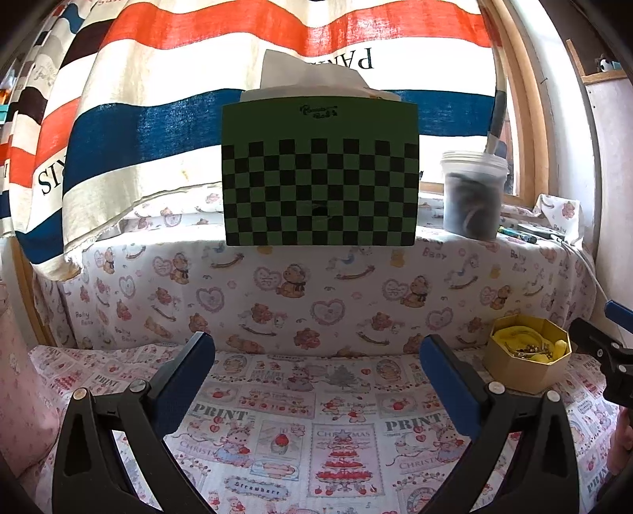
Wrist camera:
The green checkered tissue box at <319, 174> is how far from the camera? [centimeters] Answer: The depth is 19.2 cm.
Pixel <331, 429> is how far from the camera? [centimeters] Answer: The depth is 17.4 cm.
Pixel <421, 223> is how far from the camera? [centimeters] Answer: The depth is 32.8 cm.
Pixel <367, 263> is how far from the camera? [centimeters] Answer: The depth is 24.0 cm.
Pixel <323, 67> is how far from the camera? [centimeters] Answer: The depth is 20.9 cm.
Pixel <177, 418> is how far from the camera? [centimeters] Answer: The depth is 6.3 cm.
